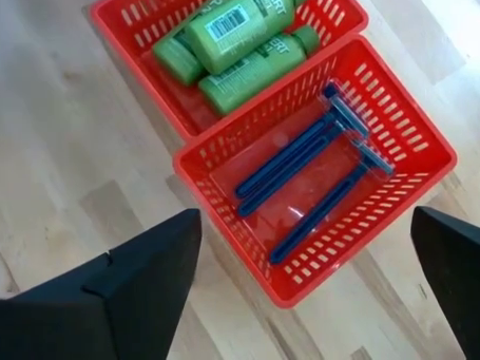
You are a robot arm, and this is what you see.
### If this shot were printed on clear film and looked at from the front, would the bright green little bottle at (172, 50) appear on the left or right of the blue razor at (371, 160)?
Left

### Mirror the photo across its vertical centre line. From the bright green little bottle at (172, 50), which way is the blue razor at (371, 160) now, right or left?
Left

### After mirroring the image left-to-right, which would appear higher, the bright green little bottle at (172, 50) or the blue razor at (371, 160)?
The bright green little bottle

